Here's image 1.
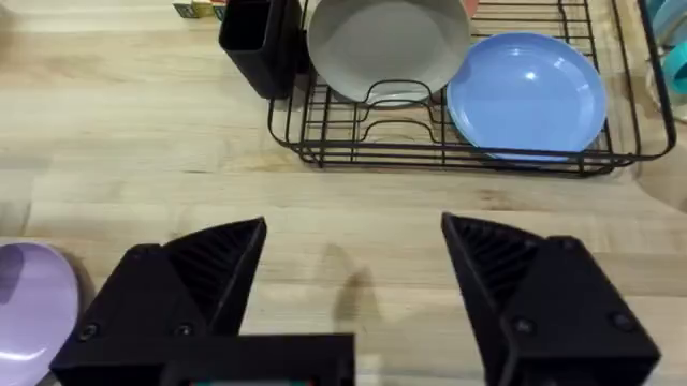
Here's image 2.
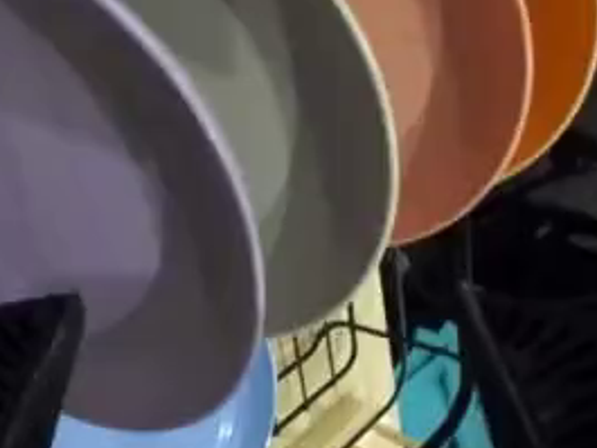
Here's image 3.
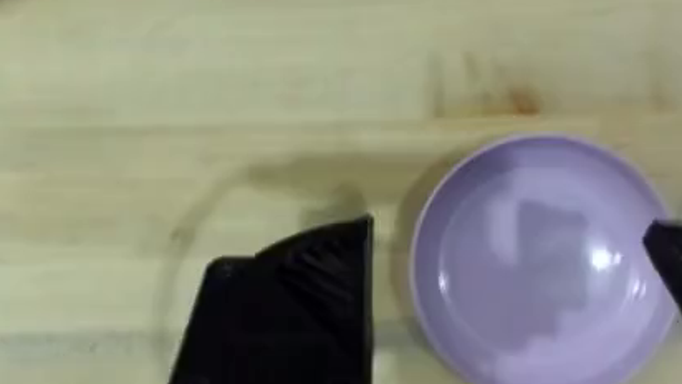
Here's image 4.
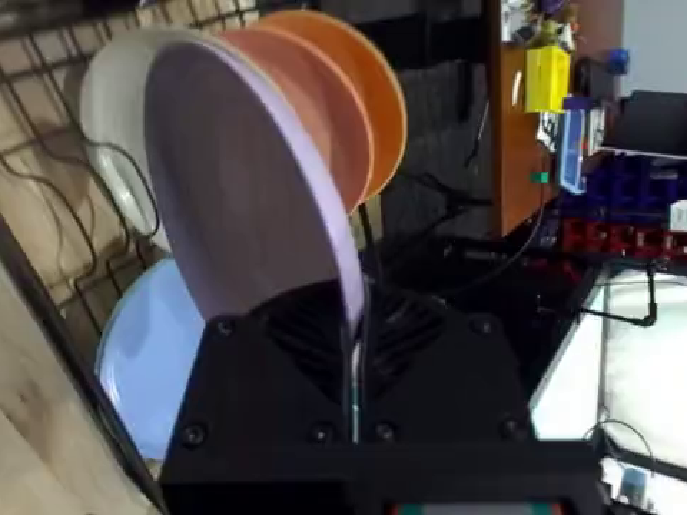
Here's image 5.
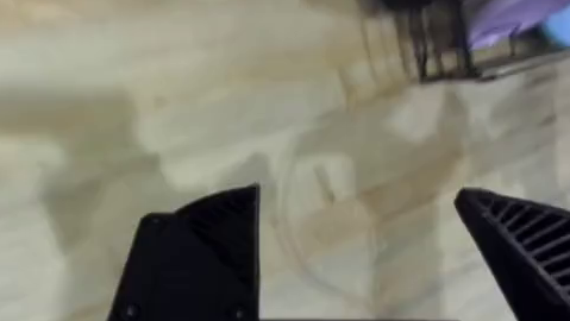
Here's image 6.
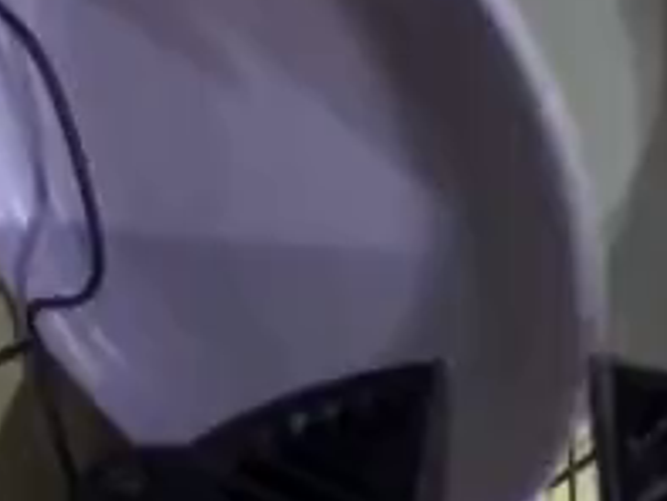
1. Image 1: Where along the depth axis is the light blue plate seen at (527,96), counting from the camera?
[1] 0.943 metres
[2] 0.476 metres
[2]
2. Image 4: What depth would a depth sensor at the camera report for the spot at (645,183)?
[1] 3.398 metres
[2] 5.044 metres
[1]
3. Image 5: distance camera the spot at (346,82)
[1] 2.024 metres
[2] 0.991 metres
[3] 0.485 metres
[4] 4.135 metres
[3]
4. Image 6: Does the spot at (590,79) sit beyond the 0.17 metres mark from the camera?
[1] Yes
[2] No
[1]
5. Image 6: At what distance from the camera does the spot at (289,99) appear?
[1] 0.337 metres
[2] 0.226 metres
[2]
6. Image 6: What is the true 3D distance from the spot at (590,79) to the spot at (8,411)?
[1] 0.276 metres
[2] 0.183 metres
[2]
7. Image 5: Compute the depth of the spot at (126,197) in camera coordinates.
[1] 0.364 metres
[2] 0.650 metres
[1]
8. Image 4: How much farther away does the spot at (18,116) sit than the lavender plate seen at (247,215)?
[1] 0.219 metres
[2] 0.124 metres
[2]
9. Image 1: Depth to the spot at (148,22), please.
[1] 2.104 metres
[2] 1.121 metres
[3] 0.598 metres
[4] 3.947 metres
[3]
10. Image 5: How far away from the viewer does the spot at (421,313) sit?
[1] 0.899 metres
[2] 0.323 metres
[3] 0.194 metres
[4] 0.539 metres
[4]
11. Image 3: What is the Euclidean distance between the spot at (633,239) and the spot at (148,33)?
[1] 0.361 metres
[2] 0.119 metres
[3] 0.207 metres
[1]
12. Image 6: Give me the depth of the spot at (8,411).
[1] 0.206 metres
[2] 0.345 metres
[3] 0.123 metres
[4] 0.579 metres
[2]
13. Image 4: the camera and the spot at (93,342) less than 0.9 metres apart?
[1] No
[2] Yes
[2]
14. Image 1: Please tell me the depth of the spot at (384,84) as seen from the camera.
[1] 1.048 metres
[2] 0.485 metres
[2]
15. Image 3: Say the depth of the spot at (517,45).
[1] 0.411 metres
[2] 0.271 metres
[1]
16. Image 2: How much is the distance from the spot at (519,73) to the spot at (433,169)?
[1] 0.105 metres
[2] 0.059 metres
[2]
